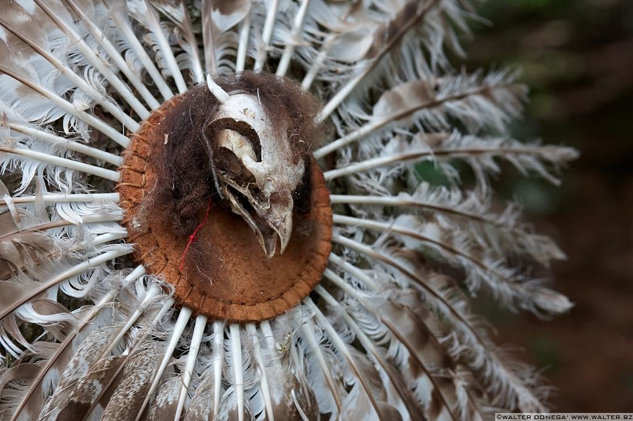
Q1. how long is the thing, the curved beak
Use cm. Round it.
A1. 3 cm

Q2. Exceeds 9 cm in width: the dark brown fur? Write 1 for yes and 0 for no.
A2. 0

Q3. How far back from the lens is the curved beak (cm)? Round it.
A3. 36 cm

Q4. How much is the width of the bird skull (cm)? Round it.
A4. 3 cm

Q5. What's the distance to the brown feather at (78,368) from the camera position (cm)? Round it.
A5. 34 cm

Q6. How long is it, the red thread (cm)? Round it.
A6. 3 cm

